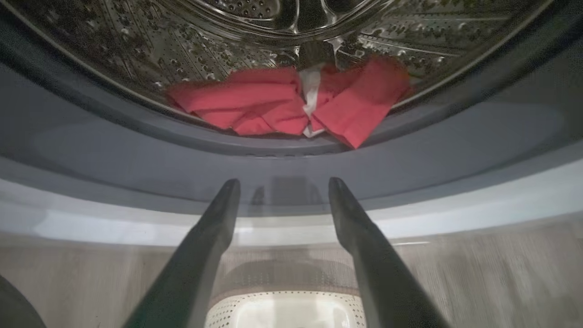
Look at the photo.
> Which sits closer to the camera, the point at 65,276 or the point at 161,165, in this frame?
the point at 161,165
> Find the distance between the grey gasket @ 292,159 and the point at 268,163.
2 cm
> How far into the scene is the grey gasket @ 292,159, counting from the camera?
20 cm
> Could you work out the distance between the point at 161,165 and the point at 65,276?
52 cm
> Give me the range from the camera to the point at 262,164.
20 cm
> How far does the camera sit from the point at 232,171?
20 cm
> Estimate how far the point at 262,164 lies from the point at 286,178 in the physical scene.
3 cm
> 10 cm — is the point at 286,178 closer than that to the camera? Yes or no?
no
